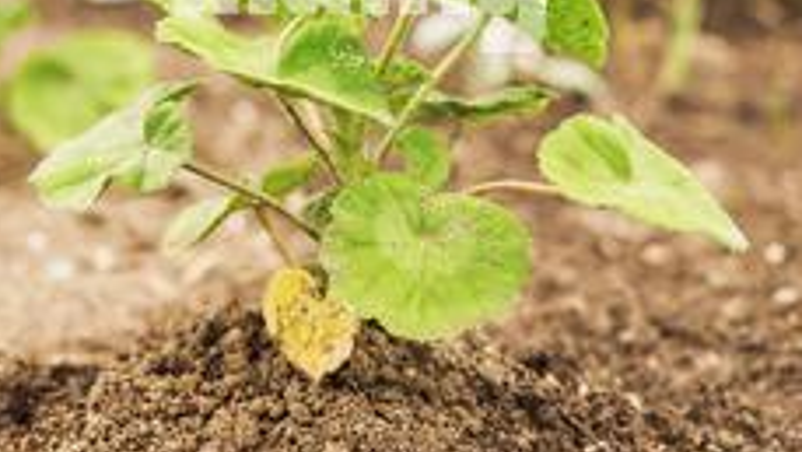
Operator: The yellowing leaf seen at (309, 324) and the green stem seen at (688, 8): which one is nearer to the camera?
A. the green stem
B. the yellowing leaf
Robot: B.
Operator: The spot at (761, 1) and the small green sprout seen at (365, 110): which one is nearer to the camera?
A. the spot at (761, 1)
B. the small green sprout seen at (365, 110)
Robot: B.
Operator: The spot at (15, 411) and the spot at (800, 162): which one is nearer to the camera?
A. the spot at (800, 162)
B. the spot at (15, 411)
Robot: B.
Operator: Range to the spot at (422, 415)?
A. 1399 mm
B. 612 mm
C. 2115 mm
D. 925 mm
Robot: D.
